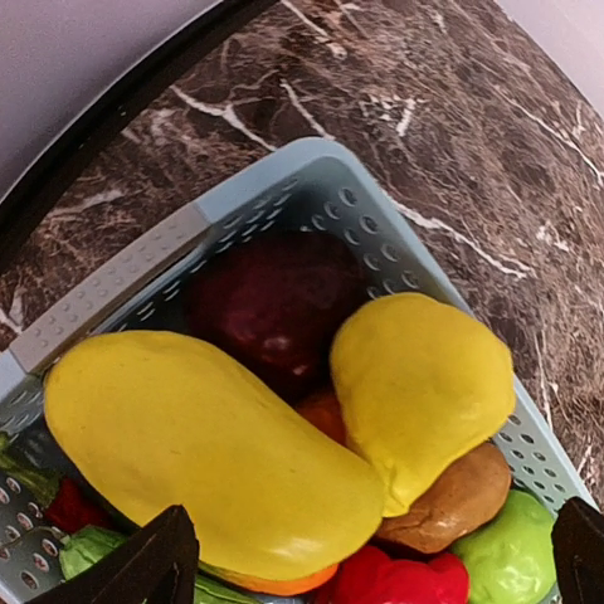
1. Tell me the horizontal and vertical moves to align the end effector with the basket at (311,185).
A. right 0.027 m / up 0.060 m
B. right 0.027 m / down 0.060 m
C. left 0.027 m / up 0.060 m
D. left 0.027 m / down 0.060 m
C
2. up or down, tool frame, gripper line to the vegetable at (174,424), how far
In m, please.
up 0.013 m
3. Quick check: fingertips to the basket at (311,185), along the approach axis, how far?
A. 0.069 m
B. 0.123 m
B
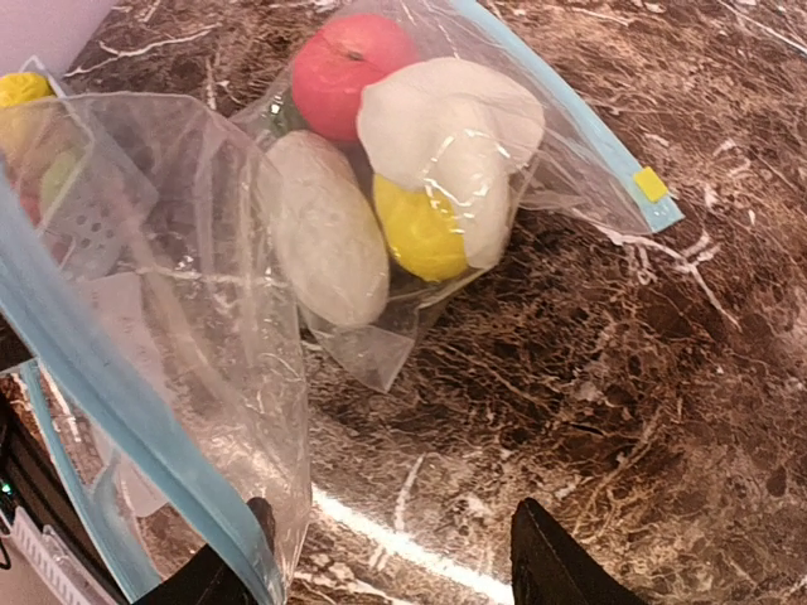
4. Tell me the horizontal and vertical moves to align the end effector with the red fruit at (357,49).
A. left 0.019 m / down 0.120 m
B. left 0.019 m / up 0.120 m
B
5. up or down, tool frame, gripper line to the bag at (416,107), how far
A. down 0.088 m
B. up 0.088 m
B
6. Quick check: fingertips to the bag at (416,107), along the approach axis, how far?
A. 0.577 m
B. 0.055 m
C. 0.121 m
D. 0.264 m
C
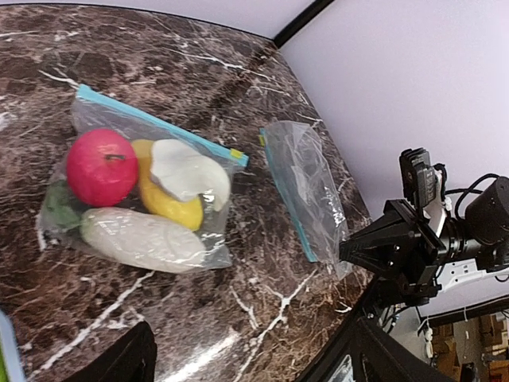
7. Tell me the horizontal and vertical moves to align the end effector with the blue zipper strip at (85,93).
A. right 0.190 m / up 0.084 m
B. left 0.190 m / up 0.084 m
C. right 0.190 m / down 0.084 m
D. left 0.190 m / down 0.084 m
B
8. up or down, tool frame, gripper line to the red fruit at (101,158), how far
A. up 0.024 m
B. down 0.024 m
A
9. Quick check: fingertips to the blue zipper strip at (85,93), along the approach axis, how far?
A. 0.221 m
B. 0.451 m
A
